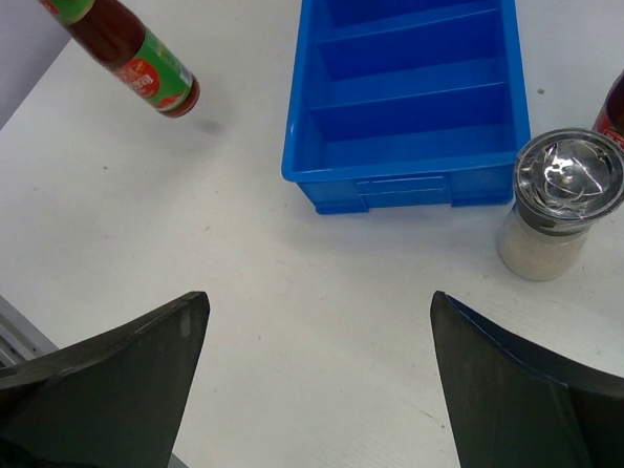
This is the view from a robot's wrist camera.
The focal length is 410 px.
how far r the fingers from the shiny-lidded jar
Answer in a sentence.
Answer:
From the end effector fingertips to the shiny-lidded jar it is 177 mm.
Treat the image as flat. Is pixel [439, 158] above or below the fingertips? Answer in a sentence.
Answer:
In the image, pixel [439, 158] is above the fingertips.
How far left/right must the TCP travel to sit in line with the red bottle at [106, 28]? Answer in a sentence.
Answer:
Relative to the jaws, the side-to-side position of the red bottle at [106, 28] is 184 mm left.
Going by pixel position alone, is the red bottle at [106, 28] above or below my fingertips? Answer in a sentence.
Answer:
In the photo, the red bottle at [106, 28] is above the fingertips.
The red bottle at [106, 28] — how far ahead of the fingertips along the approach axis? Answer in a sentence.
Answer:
Moving straight along its axis, the tool tip reaches the level of the red bottle at [106, 28] after 271 mm.
